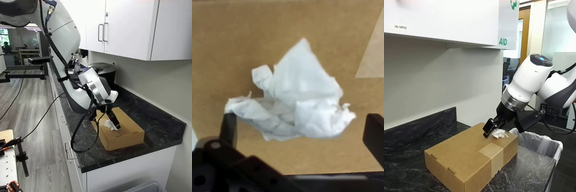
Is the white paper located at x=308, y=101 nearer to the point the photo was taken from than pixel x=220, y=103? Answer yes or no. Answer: Yes
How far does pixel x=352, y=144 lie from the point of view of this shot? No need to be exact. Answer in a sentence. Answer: The range from the camera to pixel x=352, y=144 is 23 centimeters.
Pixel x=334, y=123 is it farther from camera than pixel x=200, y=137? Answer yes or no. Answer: No
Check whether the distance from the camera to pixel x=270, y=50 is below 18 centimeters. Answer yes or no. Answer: Yes
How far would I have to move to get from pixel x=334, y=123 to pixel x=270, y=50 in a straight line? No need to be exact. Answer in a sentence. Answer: In the real scene, pixel x=334, y=123 and pixel x=270, y=50 are separated by 6 centimeters, point to point.
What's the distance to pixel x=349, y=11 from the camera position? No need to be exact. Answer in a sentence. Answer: By my estimate, pixel x=349, y=11 is 13 centimeters from the camera.
